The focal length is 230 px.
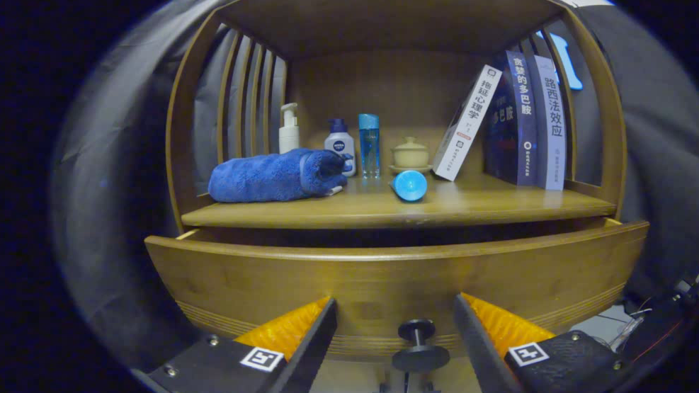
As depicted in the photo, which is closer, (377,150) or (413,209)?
(413,209)

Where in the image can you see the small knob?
(421, 345)

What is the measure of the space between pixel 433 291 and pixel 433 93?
0.511 m

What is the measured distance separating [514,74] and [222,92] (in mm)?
453

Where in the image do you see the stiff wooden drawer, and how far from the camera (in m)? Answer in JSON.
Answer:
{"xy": [390, 279], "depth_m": 0.136}

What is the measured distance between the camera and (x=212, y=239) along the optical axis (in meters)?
0.238

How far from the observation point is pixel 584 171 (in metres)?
0.474

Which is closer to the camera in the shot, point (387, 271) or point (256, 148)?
point (387, 271)

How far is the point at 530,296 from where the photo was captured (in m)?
0.120

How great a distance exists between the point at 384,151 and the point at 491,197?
13.05 inches

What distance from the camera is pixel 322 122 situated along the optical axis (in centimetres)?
52.8

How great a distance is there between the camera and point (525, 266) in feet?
0.386

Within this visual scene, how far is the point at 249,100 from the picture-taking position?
36.6 centimetres

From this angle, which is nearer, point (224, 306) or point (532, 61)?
point (224, 306)

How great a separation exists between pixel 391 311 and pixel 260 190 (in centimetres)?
20.8

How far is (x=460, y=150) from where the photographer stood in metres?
0.333

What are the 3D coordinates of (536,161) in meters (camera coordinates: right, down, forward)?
(0.277, -0.069, 0.265)

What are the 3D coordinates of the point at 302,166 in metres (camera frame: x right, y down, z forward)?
(-0.054, -0.038, 0.256)

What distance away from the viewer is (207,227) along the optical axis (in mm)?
237
